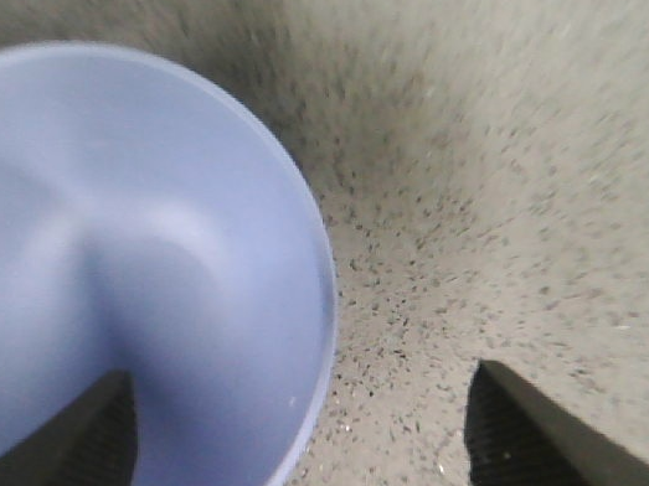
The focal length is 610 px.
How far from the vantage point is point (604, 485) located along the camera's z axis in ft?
0.245

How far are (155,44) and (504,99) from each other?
0.470ft

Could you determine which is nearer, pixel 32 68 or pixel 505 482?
pixel 505 482

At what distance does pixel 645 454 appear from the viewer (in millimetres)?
221

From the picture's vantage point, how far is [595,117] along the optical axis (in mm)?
242

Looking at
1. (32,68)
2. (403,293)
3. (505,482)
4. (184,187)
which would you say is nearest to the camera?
(505,482)

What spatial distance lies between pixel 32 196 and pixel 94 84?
0.178 ft

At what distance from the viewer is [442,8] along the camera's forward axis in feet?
0.821

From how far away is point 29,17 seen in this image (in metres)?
0.253

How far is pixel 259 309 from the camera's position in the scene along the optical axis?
0.684ft

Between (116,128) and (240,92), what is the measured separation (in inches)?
2.67

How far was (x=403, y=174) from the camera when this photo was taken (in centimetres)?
24.1

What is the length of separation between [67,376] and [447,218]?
15.4 cm

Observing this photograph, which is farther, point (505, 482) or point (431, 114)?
point (431, 114)

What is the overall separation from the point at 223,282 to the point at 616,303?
0.145 meters

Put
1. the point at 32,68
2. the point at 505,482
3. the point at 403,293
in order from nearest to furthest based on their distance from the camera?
the point at 505,482, the point at 32,68, the point at 403,293

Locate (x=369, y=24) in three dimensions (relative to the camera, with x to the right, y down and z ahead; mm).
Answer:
(18, -89, 250)

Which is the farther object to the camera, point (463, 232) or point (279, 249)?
point (463, 232)

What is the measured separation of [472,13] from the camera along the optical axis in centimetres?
24.9

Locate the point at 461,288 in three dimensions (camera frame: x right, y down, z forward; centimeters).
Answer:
(5.2, 1.7, 23.3)

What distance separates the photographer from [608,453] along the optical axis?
3.25 inches

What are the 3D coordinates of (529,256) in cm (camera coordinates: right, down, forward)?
(7.8, 0.5, 23.4)
